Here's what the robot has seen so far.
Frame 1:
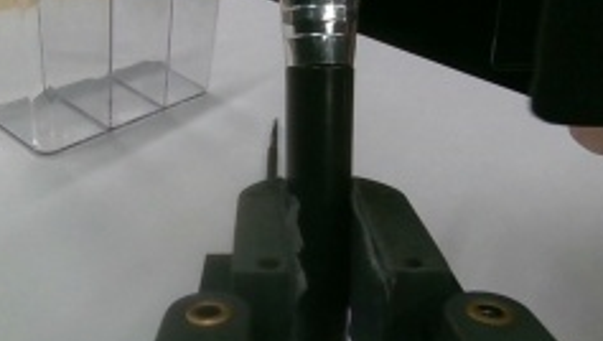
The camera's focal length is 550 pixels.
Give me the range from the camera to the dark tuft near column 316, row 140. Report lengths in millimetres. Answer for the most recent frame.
84 mm.
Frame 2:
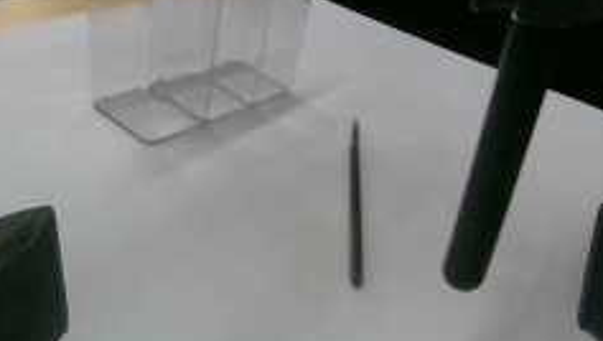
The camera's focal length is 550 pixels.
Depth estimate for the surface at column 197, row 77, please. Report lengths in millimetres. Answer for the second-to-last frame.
340 mm.
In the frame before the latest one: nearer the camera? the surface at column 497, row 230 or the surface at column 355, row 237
The surface at column 355, row 237.
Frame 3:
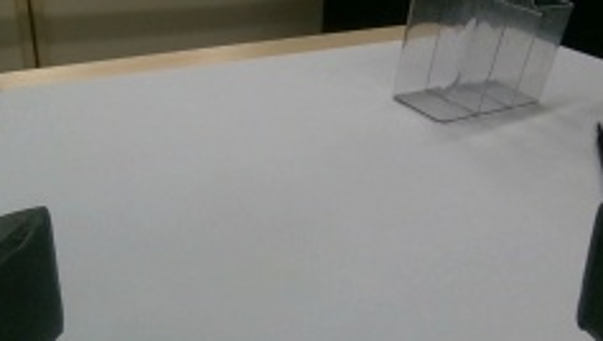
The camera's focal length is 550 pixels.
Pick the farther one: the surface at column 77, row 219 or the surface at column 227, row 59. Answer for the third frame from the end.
The surface at column 227, row 59.
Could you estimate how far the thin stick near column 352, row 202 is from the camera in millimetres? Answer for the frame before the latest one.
292 mm.
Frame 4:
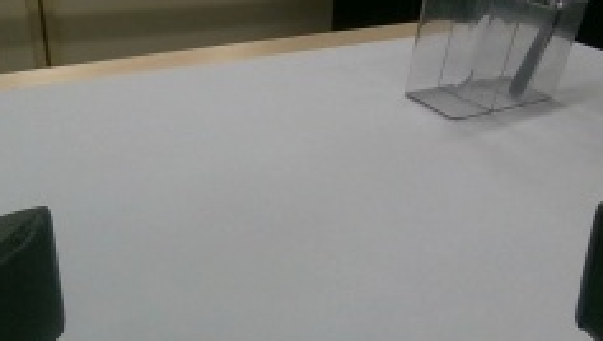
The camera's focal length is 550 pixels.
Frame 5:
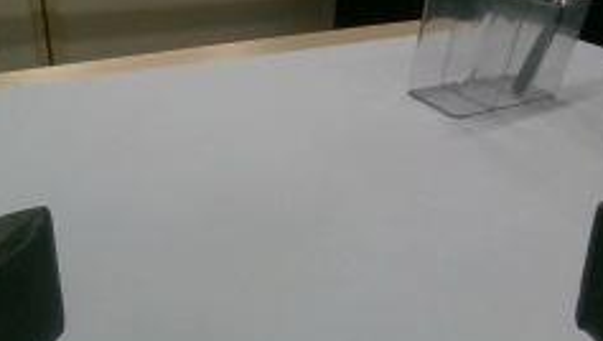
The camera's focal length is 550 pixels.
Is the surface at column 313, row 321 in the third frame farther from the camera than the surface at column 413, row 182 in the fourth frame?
No.
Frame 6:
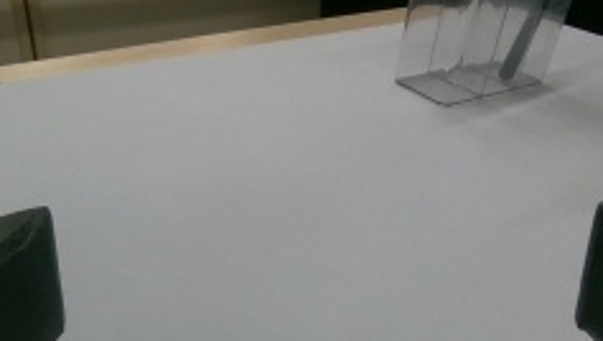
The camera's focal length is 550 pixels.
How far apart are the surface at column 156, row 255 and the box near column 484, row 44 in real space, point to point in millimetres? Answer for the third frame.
286 mm.
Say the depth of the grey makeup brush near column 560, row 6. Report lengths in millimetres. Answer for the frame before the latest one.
426 mm.
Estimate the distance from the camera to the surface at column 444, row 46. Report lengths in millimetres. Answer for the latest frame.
416 mm.
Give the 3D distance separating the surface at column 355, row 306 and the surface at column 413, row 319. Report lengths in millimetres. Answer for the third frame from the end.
25 mm.
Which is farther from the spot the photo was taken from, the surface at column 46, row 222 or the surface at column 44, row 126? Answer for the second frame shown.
The surface at column 44, row 126.
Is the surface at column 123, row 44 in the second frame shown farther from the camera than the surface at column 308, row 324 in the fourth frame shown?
Yes.
